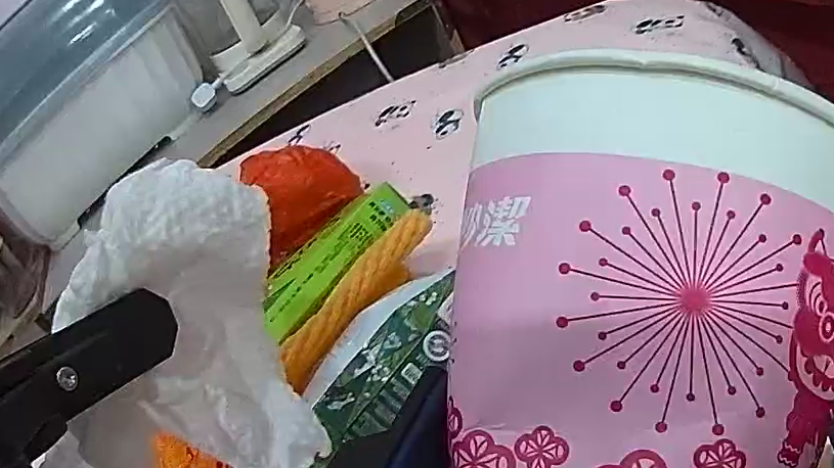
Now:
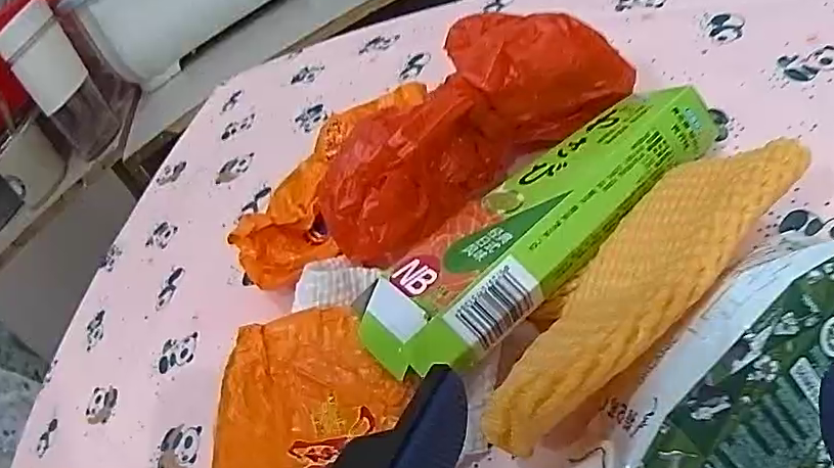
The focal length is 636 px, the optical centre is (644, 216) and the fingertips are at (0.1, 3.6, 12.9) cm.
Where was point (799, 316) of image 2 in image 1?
[402, 334]
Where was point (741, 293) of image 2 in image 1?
[365, 324]
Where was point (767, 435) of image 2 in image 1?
[386, 417]
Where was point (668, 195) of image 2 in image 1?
[357, 266]
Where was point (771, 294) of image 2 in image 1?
[380, 321]
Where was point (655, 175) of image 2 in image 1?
[358, 254]
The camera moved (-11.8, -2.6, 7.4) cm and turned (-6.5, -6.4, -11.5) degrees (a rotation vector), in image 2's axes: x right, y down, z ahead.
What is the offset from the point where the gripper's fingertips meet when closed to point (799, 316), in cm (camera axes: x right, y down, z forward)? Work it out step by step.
Same point in image 1: (402, 334)
Lens distortion: too large to triangulate
Depth ≈ 17.5 cm
Right of the camera = (x - centre x) × depth / focal length = (799 - 644) × 17.5 / 636 = 4.3 cm
Down from the camera = (y - centre y) × depth / focal length = (316 - 216) × 17.5 / 636 = 2.8 cm
Offset = (right, down, depth) - fingertips = (4.3, 2.8, 17.5) - (0.1, 3.6, 12.9) = (4.2, -0.8, 4.6) cm
Would closing now pinch that exact spot? no
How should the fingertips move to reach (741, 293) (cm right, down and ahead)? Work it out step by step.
Same point in image 1: (365, 324)
Lens distortion: too large to triangulate
Depth ≈ 17.5 cm
Right of the camera = (x - centre x) × depth / focal length = (741 - 644) × 17.5 / 636 = 2.7 cm
Down from the camera = (y - centre y) × depth / focal length = (293 - 216) × 17.5 / 636 = 2.1 cm
Offset = (right, down, depth) - fingertips = (2.7, 2.1, 17.5) - (0.1, 3.6, 12.9) = (2.6, -1.5, 4.6) cm
Would closing now pinch that exact spot? no
